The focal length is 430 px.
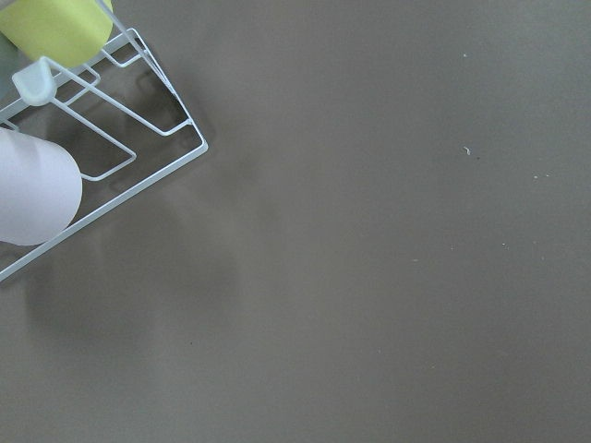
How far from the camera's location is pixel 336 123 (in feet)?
1.258

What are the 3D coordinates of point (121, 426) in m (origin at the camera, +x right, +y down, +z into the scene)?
(-0.148, 0.172, 0.363)

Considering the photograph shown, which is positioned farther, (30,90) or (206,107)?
(206,107)

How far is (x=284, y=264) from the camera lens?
14.61 inches

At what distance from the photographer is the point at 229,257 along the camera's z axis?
1.228ft

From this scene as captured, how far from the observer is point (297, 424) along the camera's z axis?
0.355 meters

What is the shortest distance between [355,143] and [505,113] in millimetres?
133

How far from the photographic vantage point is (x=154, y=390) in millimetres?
365

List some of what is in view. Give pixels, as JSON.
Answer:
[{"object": "white wire rack", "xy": [111, 139]}]

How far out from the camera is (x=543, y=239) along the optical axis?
1.186 feet

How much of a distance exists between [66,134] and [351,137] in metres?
0.262

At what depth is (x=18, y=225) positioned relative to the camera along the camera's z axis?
0.272 m

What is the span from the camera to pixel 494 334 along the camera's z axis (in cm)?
35.5

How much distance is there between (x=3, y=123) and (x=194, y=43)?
0.192 m

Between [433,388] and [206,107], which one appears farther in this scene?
[206,107]

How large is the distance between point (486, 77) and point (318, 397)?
31.3 centimetres

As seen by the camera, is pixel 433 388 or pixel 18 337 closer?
pixel 433 388

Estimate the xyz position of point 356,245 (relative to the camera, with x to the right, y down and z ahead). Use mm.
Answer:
(52, 18, 370)
